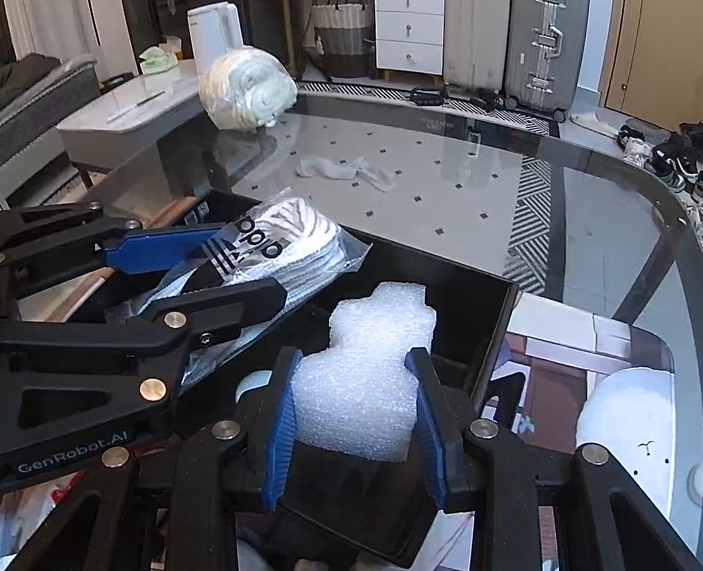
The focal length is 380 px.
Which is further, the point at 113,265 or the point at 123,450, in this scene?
the point at 113,265

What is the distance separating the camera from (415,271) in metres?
0.162

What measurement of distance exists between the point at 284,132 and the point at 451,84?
60.36 inches

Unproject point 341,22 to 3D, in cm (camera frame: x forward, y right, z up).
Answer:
(161.2, -5.4, 136.7)

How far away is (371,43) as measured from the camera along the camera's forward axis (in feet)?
5.535

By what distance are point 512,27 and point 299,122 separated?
4.762 ft

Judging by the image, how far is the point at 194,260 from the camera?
154 millimetres

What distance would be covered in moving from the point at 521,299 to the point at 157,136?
0.927 metres

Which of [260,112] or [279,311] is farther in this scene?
[260,112]

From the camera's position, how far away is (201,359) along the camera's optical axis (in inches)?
4.98

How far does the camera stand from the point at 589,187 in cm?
34.2

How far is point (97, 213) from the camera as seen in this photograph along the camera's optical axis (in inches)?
5.56

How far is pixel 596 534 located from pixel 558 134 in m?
1.729

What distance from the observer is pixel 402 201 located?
0.323m

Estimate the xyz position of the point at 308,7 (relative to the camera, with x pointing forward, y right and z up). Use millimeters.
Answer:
(1825, -267, 1692)

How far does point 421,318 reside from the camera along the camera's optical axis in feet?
0.447

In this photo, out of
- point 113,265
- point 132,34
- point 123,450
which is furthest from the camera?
point 132,34

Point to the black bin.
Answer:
(489, 334)
